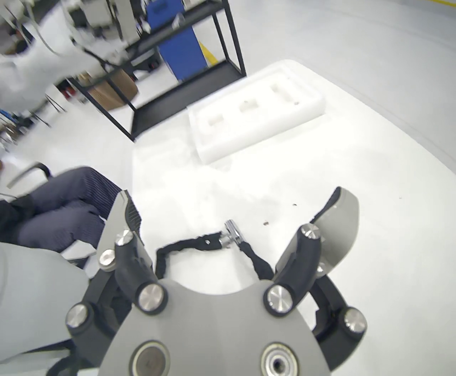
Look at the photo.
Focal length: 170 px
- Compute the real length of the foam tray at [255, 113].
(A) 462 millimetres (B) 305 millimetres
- (B)
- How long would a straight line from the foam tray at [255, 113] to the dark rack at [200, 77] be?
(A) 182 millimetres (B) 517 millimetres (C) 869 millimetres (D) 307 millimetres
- (C)
